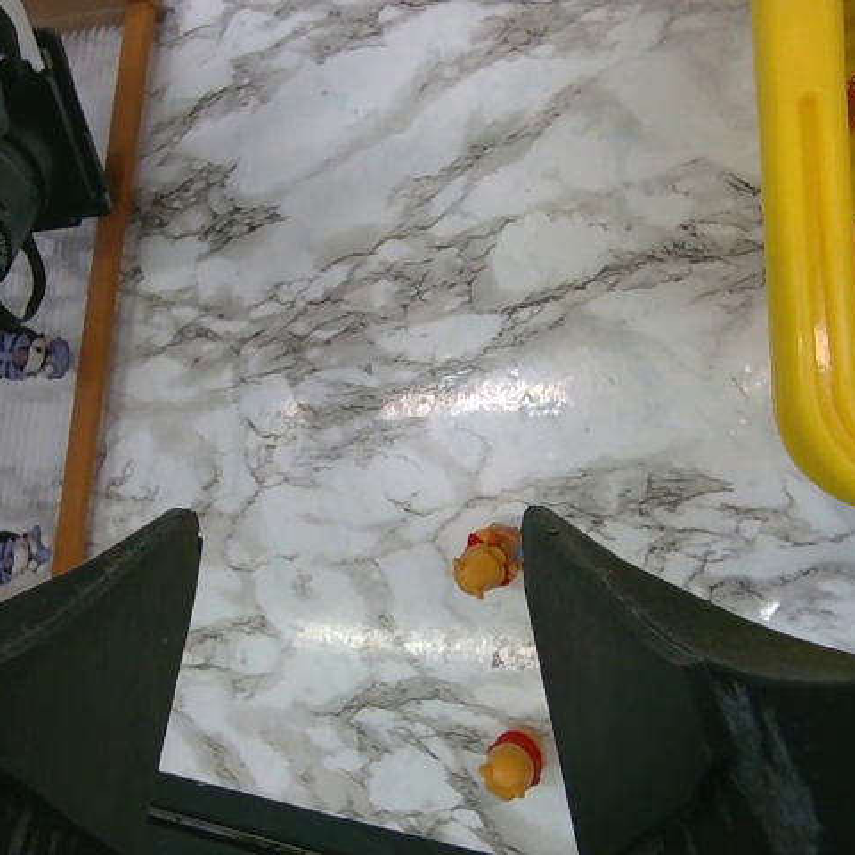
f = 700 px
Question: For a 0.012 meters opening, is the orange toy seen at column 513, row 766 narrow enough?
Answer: No.

